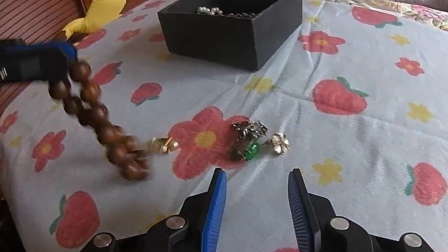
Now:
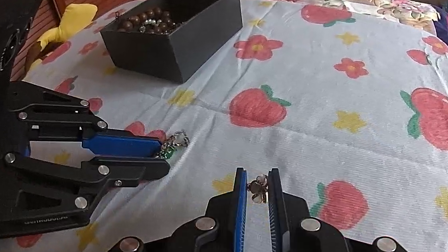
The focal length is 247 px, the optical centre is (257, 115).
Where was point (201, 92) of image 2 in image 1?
[278, 80]
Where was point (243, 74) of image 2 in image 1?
[316, 66]
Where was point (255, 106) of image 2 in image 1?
[337, 95]
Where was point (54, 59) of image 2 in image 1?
[88, 45]
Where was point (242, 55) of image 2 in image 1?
[310, 48]
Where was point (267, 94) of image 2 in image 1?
[344, 85]
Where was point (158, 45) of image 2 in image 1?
[237, 29]
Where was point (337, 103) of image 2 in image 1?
[406, 96]
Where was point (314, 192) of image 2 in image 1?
[406, 172]
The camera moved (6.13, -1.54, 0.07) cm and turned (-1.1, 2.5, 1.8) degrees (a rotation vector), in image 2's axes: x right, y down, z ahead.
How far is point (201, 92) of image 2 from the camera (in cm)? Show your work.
Match in image 1: (278, 80)
Lens distortion: small
Without the rotation = (278, 80) rotated by (1.1, -2.5, -1.8) degrees = (266, 75)
Shift in x = 266 − 201 = 65 px
Pixels from centre = 266 − 257 = 9 px
Depth = (focal length × move right − pixels from centre × move ahead) / shift = (247 × 6.13 − 9 × 0.07) / 65 = (1514.11 − 0.63) / 65 = 1513.48 / 65 = 23.3 cm
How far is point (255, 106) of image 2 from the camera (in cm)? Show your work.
Match in image 1: (337, 95)
Lens distortion: small
Without the rotation = (337, 95) rotated by (1.1, -2.5, -1.8) degrees = (325, 88)
Shift in x = 325 − 255 = 70 px
Pixels from centre = 325 − 257 = 68 px
Depth = (focal length × move right − pixels from centre × move ahead) / shift = (247 × 6.13 − 68 × 0.07) / 70 = (1514.11 − 4.76) / 70 = 1509.35 / 70 = 21.6 cm
